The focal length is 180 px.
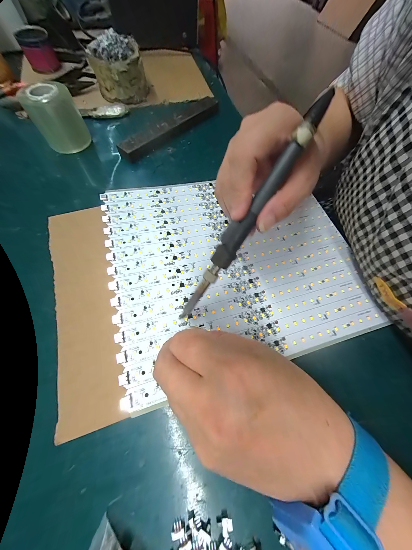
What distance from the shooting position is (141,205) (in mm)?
232

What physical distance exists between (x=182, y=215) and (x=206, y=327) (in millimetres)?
142

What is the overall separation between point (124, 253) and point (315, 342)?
0.733 ft

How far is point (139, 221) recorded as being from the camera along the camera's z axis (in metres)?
0.222

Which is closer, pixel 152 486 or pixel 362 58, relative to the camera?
pixel 152 486

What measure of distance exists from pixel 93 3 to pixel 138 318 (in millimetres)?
709

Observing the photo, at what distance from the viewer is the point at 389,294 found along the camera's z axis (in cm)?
17.3

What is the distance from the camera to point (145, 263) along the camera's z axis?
0.201 meters

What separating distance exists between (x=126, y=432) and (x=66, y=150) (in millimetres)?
394

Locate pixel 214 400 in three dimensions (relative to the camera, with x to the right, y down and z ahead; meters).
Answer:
(0.004, 0.062, 0.090)

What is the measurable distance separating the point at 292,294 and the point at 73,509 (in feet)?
0.849

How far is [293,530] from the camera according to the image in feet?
0.283

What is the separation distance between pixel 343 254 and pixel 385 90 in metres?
0.164

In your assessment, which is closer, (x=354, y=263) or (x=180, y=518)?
(x=180, y=518)

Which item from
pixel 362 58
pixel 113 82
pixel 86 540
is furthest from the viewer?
pixel 113 82

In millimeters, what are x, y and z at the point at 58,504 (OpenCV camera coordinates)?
(-113, 174, 138)

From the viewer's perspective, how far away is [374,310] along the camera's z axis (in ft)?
0.655

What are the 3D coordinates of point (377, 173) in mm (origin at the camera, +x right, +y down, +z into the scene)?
(164, -97, 175)

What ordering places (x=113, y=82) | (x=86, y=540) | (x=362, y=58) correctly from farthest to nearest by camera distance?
1. (x=113, y=82)
2. (x=362, y=58)
3. (x=86, y=540)

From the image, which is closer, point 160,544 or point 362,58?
point 160,544

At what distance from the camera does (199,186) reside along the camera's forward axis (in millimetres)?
258

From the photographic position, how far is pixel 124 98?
1.096 feet

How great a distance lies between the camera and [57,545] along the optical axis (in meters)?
0.130
